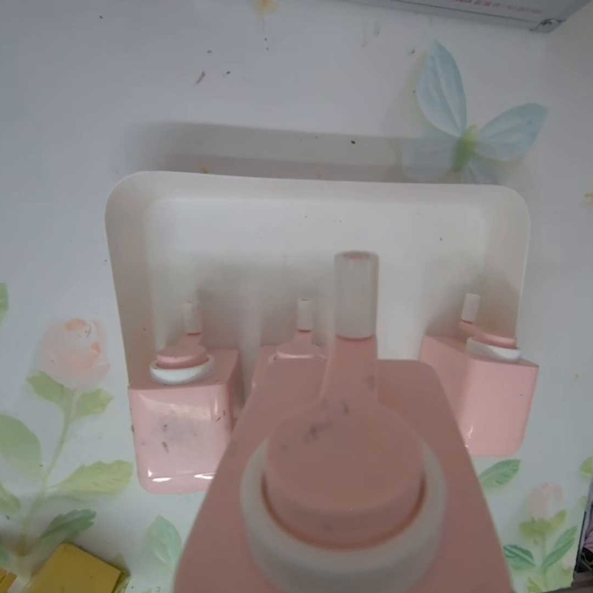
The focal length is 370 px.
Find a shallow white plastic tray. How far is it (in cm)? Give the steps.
Position in the image: (239, 241)
Edge pixels: (113, 274), (521, 284)
Size in pixels = sqrt((521 - 113)**2 + (284 - 274)**2) = 408 px
Physical size ~ 27.8 cm
Distance = focal length * physical size / size in pixels = 370 * 27.8 / 408 = 25.2 cm
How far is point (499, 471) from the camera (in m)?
0.360
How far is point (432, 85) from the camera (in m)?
0.264
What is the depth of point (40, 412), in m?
0.266
